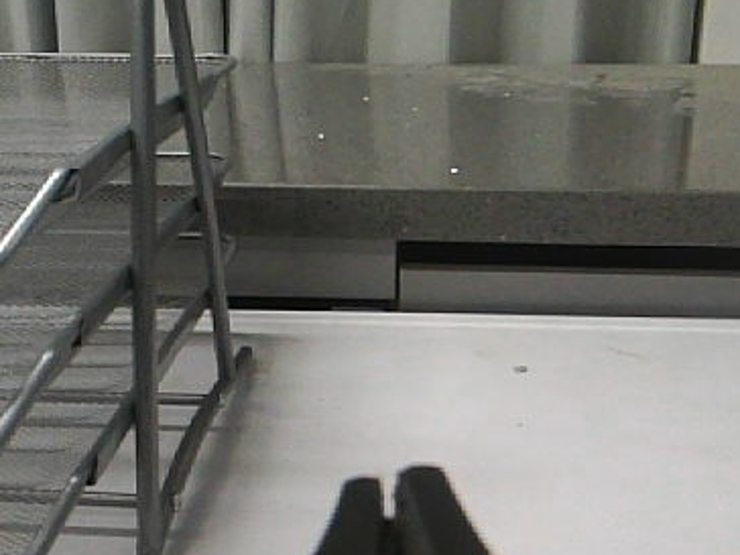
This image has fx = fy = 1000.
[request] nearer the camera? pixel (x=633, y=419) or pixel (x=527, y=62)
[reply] pixel (x=633, y=419)
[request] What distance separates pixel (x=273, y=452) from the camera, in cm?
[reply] 53.4
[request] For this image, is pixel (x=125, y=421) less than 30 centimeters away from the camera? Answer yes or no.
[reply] No.
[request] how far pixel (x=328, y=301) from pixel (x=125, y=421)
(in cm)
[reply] 31.4
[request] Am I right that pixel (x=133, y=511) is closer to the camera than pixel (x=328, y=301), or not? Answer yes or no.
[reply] Yes.
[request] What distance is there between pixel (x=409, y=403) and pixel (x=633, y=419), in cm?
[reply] 12.7
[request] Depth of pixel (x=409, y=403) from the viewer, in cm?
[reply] 58.4
